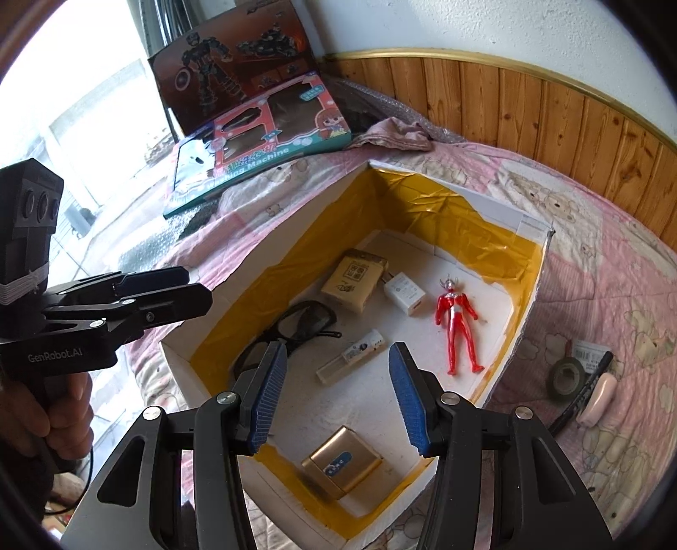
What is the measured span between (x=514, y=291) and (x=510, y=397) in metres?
0.122

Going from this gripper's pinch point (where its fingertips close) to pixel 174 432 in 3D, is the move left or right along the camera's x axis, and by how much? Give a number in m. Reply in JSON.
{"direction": "left", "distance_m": 0.052}

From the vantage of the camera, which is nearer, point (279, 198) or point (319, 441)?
point (319, 441)

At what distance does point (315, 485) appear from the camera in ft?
0.601

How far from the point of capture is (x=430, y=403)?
0.239 feet

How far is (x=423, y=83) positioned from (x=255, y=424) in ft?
2.239

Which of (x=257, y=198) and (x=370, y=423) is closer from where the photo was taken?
(x=370, y=423)

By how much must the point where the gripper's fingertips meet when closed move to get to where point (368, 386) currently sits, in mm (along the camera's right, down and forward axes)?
(34, 73, 124)

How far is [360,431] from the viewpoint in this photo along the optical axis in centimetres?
22.6

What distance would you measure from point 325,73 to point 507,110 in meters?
0.540

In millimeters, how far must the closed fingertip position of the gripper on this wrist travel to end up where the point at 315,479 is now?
132

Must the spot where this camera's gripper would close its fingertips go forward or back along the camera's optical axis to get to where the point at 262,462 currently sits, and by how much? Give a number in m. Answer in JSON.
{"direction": "forward", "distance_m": 0.036}

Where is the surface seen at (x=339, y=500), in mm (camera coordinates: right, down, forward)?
(5, 210, 183)

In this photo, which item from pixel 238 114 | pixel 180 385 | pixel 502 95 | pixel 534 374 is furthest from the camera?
pixel 238 114

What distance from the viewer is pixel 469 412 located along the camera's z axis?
0.066 m

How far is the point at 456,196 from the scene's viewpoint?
239mm

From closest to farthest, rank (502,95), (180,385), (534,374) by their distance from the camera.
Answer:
(180,385), (534,374), (502,95)

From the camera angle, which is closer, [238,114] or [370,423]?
[370,423]

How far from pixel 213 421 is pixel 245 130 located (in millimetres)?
686

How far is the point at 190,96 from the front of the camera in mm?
534

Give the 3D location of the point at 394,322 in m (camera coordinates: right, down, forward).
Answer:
(0.068, 0.048, 0.291)

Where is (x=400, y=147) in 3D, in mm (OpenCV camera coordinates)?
(143, -288, 499)

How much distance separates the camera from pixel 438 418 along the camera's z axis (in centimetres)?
6.9

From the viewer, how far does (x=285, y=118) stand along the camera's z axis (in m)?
0.540

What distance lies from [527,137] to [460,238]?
14.59 inches

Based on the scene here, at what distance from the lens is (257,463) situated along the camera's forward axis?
15.8 centimetres

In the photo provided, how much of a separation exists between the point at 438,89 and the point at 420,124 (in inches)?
4.23
